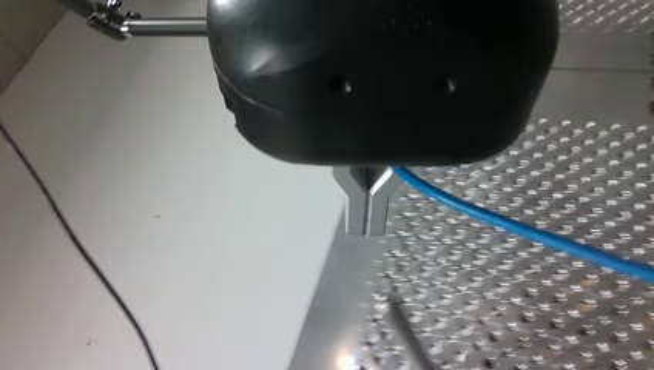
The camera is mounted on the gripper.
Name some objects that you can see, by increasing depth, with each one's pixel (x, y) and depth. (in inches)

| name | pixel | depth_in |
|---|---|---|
| dimpled metal sheet | [475, 295] | 14.8 |
| dark metal rod | [400, 324] | 15.0 |

